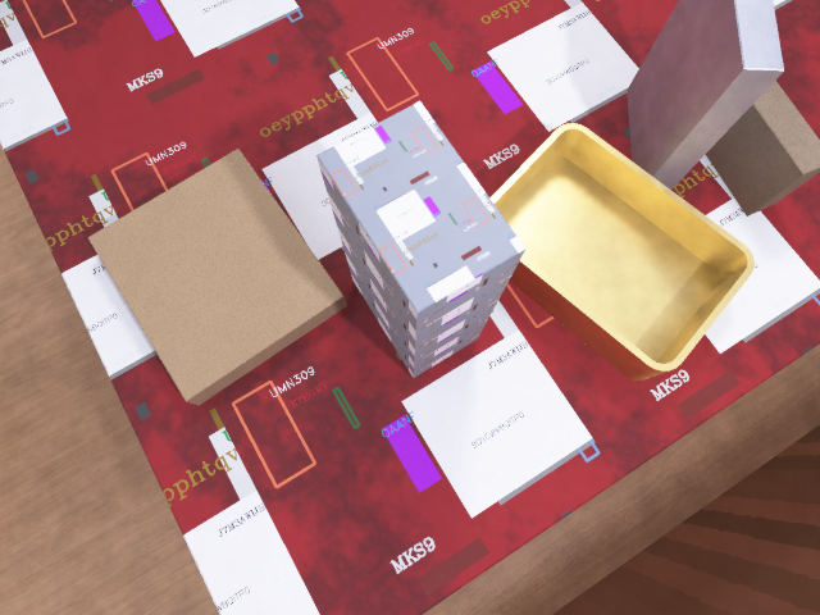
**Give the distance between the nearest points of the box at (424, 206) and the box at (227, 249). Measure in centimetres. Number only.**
1.7

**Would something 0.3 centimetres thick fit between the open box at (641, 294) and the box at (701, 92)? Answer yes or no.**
Yes

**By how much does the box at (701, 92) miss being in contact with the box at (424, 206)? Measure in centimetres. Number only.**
20.9

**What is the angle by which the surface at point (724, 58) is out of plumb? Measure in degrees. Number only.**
0

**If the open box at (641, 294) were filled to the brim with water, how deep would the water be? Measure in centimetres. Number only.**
4.7

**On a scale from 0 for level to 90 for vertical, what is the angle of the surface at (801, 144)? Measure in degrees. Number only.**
0

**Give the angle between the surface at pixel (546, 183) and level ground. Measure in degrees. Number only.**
0

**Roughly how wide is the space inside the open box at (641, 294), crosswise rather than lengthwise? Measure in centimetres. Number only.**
13.0

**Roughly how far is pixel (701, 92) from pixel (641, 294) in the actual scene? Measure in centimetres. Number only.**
17.6

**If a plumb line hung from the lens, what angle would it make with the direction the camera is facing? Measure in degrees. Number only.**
16

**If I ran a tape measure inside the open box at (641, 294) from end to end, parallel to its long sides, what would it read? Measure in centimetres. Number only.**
19.7

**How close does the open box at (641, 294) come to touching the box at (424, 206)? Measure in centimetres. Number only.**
4.6

